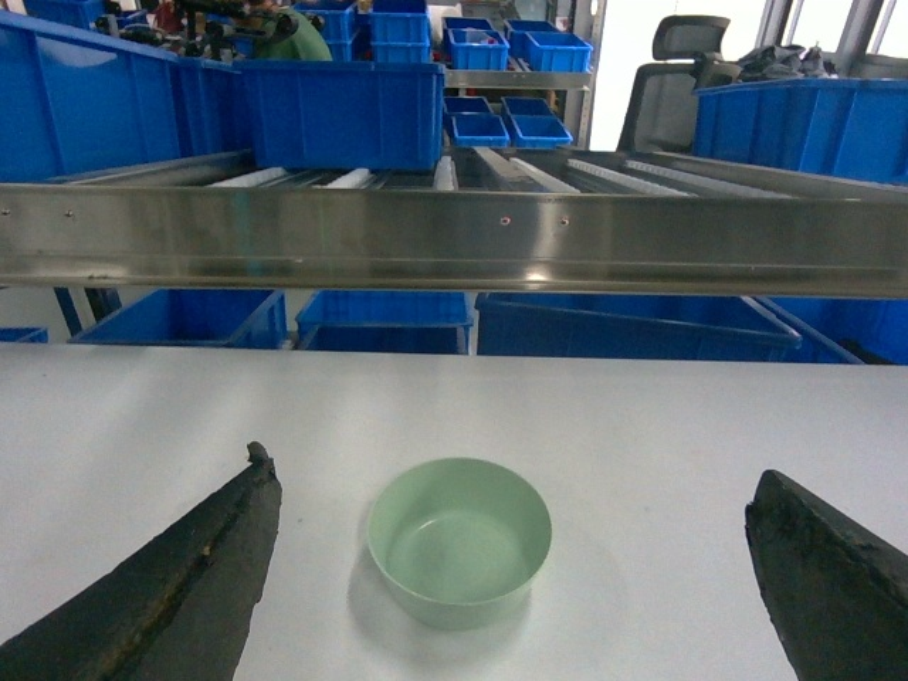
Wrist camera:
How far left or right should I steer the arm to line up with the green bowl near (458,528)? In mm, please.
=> left 20 millimetres
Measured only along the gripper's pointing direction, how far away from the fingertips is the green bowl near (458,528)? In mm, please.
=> 218 millimetres
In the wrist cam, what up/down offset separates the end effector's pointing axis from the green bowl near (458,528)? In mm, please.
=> down 250 millimetres
